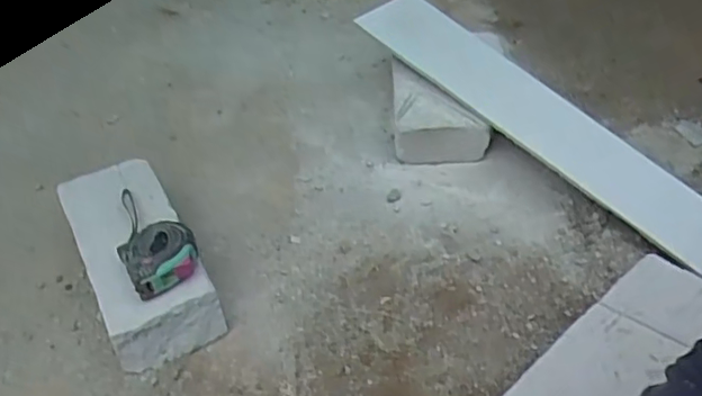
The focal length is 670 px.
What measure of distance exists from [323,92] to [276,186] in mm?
238

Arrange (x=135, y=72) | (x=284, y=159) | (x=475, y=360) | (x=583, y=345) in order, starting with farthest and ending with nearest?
(x=135, y=72) → (x=284, y=159) → (x=475, y=360) → (x=583, y=345)

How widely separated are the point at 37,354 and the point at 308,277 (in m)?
0.311

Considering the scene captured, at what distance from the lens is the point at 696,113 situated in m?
1.007

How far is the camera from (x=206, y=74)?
1.086 metres

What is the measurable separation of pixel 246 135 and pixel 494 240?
398 mm

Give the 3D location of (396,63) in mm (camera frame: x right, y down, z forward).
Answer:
(65, -191, 951)

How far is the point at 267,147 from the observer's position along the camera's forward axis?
3.188 ft

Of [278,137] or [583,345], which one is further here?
[278,137]

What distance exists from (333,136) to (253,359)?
392 millimetres

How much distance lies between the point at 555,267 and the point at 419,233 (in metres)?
0.167

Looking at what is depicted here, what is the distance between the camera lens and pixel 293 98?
1088 millimetres

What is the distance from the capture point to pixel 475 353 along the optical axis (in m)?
0.694

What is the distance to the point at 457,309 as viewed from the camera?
2.440ft

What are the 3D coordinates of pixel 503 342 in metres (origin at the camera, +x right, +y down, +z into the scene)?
(0.161, 0.152, 0.706)

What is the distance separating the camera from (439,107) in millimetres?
903

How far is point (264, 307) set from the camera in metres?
0.765

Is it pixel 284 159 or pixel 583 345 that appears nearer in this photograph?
pixel 583 345

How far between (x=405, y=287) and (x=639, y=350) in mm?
263

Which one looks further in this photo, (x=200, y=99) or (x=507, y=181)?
(x=200, y=99)

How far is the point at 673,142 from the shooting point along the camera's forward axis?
0.966 meters

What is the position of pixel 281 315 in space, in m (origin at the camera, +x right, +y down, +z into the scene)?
(-0.078, 0.133, 0.754)

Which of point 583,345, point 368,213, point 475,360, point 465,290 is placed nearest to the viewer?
point 583,345
